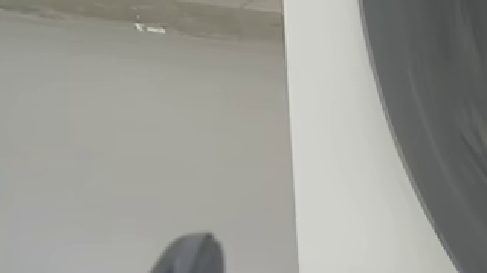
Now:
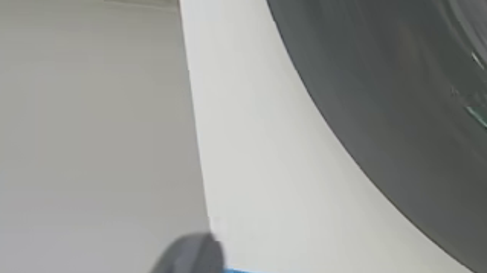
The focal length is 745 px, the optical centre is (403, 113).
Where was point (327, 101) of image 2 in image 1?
[415, 118]
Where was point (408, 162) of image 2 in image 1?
out of view
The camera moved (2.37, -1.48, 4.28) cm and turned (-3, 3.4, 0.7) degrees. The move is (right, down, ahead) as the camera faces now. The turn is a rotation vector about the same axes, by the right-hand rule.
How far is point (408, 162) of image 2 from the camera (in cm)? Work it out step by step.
Match in image 1: out of view, so can't triangulate
Estimated depth: about 45.4 cm
